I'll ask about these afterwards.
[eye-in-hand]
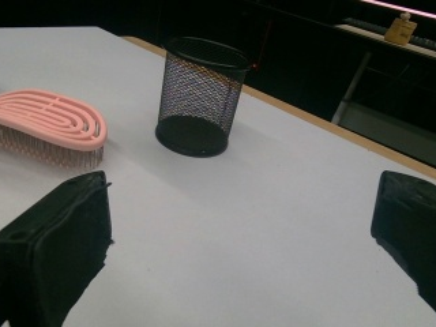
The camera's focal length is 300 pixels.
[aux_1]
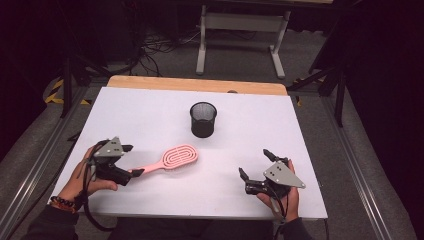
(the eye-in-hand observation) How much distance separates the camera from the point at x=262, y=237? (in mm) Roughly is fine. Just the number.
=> 237
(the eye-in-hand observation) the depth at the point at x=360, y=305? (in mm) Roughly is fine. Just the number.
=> 205
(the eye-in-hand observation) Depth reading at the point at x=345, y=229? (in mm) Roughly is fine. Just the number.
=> 268
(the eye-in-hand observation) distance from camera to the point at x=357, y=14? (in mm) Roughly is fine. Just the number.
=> 1443
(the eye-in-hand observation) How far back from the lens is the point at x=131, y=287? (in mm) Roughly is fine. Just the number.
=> 178
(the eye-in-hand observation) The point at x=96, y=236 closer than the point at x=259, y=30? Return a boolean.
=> true
